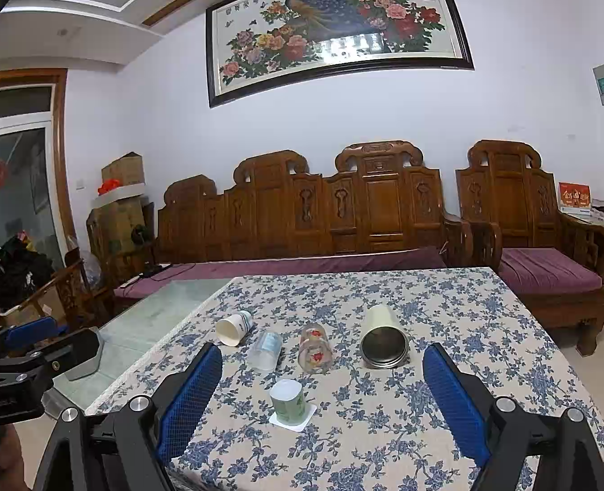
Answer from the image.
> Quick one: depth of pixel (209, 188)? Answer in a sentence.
Measured from the camera, pixel (209, 188) is 1936 millimetres away.
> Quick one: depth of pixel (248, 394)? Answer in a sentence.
Measured from the camera, pixel (248, 394) is 445 millimetres away.
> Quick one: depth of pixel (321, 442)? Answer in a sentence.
Measured from the camera, pixel (321, 442) is 322 millimetres away.
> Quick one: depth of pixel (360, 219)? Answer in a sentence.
Measured from the camera, pixel (360, 219) is 1595 millimetres away.
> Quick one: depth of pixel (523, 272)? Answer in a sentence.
Measured from the camera, pixel (523, 272) is 879 millimetres away.
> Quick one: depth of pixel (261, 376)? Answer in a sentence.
Measured from the camera, pixel (261, 376) is 494 millimetres away.
